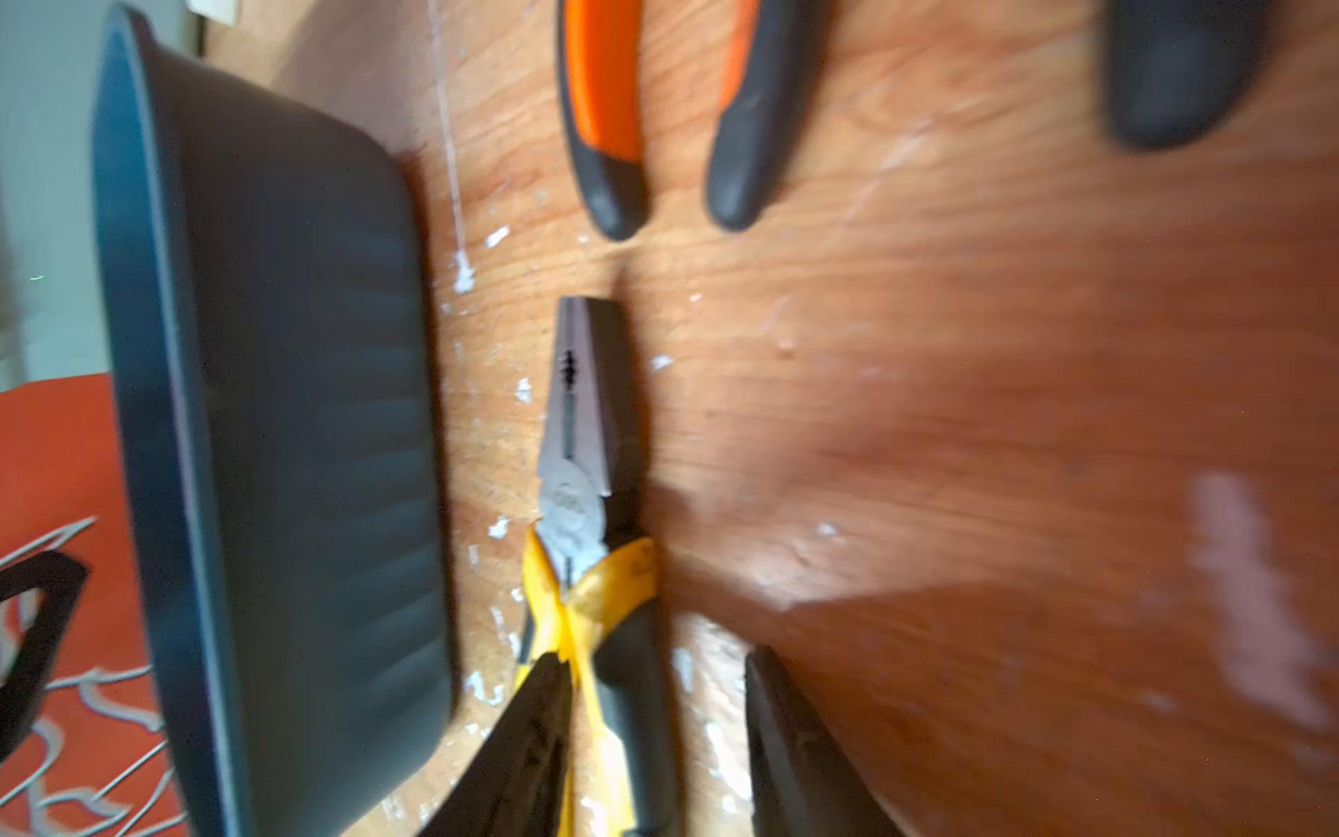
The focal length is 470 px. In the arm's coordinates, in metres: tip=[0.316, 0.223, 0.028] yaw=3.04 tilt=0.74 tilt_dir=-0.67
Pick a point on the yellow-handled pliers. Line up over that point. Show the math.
Yellow-handled pliers: at (593, 620)
Spot straight below the gripper: (697, 645)
Error right in the picture ≈ -0.017 m
Error up in the picture ≈ 0.007 m
Picture right, in the arm's axes = (cos(yaw), sin(yaw)) = (cos(3.04), sin(3.04)) = (-0.995, 0.101)
Picture up, in the arm's axes = (-sin(yaw), cos(yaw)) = (-0.101, -0.995)
Move = error right · picture right + error up · picture up = -0.017 · (-0.995, 0.101) + 0.007 · (-0.101, -0.995) = (0.016, -0.009) m
New position = tip + move = (0.316, 0.223) + (0.016, -0.009) = (0.332, 0.214) m
Length of the move = √(0.016² + (-0.009)²) = 0.018 m
Lined up to begin with (within 0.02 m)? 0.018 < 0.02, so yes
